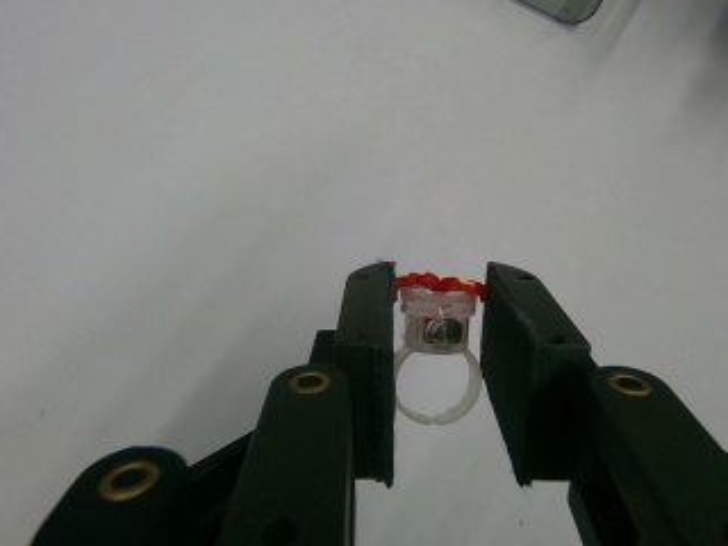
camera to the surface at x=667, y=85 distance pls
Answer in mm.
Somewhere near 269 mm.
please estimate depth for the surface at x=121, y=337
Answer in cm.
19.0 cm or so.
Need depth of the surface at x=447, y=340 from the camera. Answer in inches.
The camera is 4.0 in from the surface at x=447, y=340.
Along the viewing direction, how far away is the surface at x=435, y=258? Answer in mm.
Maybe 213 mm.
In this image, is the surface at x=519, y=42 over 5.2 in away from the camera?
Yep
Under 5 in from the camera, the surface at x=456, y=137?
Nope
